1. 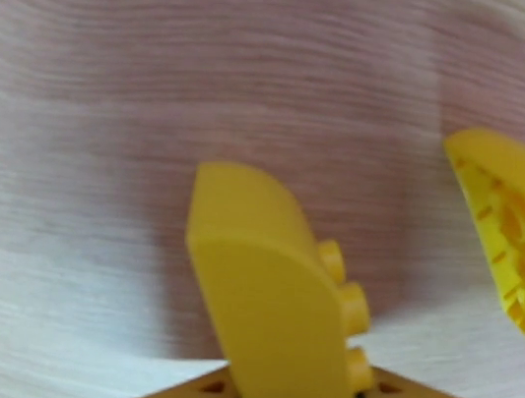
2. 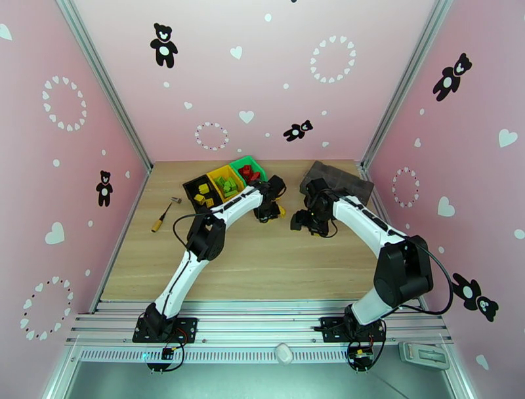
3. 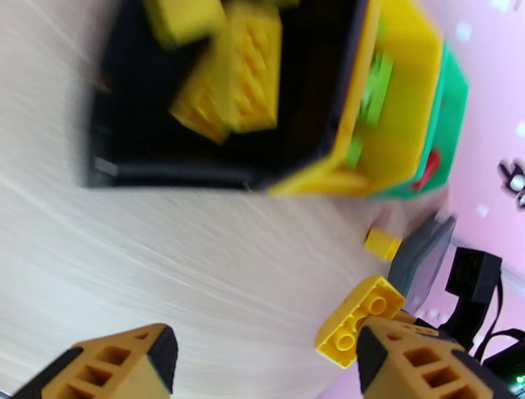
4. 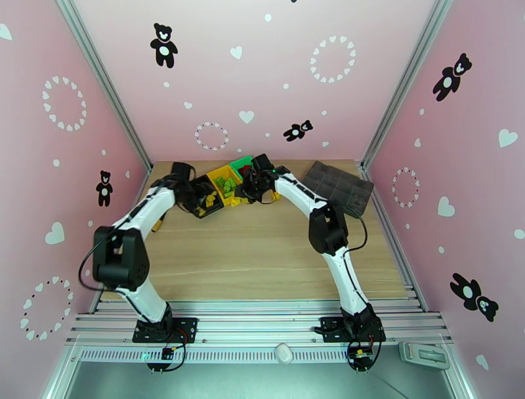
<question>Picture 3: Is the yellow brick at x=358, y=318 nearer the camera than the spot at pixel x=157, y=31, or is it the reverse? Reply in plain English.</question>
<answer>Going with the spot at pixel x=157, y=31.</answer>
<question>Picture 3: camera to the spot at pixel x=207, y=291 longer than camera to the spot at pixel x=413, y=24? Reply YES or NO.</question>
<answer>YES</answer>
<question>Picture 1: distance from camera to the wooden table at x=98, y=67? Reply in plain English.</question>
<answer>Depth: 7.2 centimeters.</answer>
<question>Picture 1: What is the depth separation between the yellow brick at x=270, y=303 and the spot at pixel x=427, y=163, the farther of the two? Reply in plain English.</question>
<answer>Close to 2.6 centimeters.</answer>
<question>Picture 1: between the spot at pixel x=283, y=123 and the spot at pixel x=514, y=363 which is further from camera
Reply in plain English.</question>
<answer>The spot at pixel x=514, y=363 is the more distant one.</answer>
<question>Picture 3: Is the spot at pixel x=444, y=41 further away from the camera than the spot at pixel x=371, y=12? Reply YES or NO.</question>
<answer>YES</answer>
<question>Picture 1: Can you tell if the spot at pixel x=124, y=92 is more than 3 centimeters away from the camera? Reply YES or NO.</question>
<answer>YES</answer>
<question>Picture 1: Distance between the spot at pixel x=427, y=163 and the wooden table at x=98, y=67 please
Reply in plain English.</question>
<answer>I'd say 7.1 centimeters.</answer>
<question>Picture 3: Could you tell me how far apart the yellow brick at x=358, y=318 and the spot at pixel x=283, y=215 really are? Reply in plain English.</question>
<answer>My estimate is 12.2 centimeters.</answer>
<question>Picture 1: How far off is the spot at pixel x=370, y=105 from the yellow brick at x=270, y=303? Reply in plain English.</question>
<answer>About 4.4 centimeters.</answer>
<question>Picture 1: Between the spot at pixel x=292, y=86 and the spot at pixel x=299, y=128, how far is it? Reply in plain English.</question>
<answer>Estimated: 0.9 centimeters.</answer>
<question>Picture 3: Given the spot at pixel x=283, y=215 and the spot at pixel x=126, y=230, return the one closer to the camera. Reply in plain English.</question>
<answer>It looks like the spot at pixel x=126, y=230 is nearer.</answer>
